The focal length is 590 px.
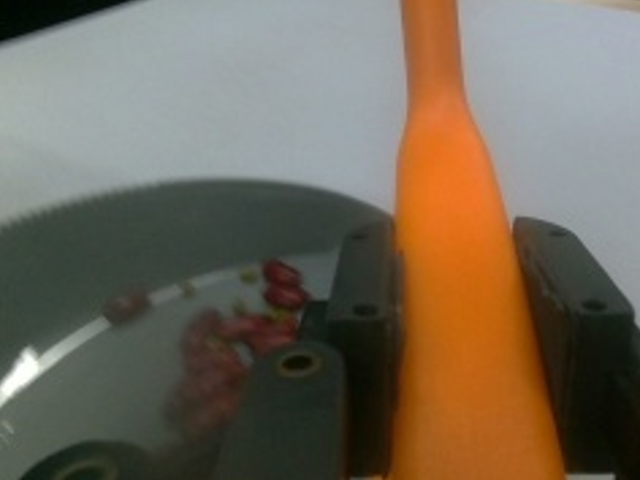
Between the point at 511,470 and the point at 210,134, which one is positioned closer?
the point at 511,470

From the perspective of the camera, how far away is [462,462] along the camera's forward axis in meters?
0.070

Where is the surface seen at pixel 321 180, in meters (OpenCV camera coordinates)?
(0.001, -0.025, 0.252)

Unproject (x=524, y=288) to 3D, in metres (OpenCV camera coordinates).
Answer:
(0.033, 0.008, 0.092)

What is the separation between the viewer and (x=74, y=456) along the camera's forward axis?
64 millimetres

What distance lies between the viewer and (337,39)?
1.268 ft

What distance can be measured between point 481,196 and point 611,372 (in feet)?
0.174

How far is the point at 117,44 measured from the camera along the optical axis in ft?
1.369

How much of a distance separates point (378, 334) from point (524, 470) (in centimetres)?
2.4

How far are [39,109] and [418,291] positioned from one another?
31.2 cm

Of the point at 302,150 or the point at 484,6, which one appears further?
the point at 484,6

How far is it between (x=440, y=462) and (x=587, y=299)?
29mm

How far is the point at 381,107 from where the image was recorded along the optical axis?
0.987ft

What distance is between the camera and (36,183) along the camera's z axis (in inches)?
10.98

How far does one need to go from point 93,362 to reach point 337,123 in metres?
0.159

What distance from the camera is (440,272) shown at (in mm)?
95

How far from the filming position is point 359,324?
77 millimetres

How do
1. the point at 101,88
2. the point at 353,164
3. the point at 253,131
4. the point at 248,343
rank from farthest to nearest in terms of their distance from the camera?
the point at 101,88 > the point at 253,131 > the point at 353,164 > the point at 248,343

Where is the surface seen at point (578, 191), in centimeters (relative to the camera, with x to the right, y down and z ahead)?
(10.3, -1.9, 22.2)

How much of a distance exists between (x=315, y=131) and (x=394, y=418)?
221 mm

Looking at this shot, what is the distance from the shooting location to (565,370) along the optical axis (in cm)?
7.4

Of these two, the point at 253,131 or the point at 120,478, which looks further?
the point at 253,131

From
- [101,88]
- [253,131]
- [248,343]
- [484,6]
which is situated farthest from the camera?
[484,6]
